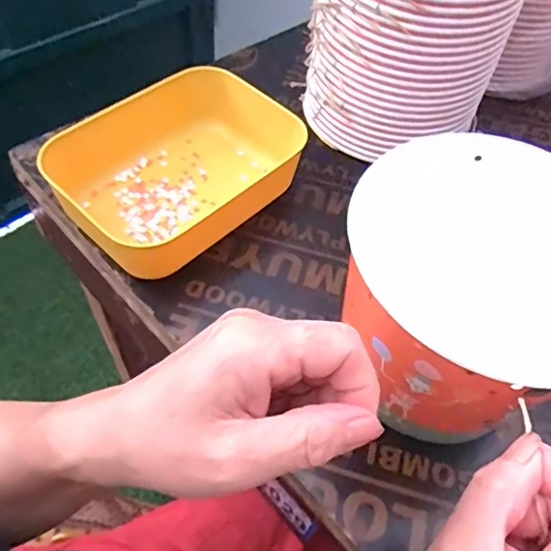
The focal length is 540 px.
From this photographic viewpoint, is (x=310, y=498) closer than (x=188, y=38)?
Yes

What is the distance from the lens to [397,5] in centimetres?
39.6

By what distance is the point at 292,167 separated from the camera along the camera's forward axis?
0.451 meters

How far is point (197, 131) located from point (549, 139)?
35.8 cm

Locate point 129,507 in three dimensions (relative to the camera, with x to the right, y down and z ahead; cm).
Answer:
(-19.2, 30.4, 71.4)

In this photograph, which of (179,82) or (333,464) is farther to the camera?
(179,82)

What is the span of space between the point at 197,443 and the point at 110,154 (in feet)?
1.058

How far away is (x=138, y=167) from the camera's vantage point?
1.596 ft

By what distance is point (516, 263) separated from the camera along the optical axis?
0.295 meters

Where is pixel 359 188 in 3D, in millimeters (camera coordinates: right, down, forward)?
(47, -49, 303)

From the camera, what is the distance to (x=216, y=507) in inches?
20.52

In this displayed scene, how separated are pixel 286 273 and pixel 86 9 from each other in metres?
1.105

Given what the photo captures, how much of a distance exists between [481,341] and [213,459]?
0.142 meters

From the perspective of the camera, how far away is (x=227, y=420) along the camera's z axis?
0.664 ft

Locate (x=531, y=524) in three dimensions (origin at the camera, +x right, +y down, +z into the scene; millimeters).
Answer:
(107, 104, 228)

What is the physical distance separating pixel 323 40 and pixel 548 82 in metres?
0.281

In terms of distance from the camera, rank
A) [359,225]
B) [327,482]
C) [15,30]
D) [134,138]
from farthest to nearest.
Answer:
[15,30]
[134,138]
[327,482]
[359,225]

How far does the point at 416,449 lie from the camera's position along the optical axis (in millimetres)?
357

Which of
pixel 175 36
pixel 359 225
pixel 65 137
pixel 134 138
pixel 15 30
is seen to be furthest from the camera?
pixel 175 36

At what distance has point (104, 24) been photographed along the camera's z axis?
1.304 m

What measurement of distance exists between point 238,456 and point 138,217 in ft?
0.968

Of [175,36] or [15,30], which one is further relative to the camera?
[175,36]

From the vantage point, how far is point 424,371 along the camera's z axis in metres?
0.278
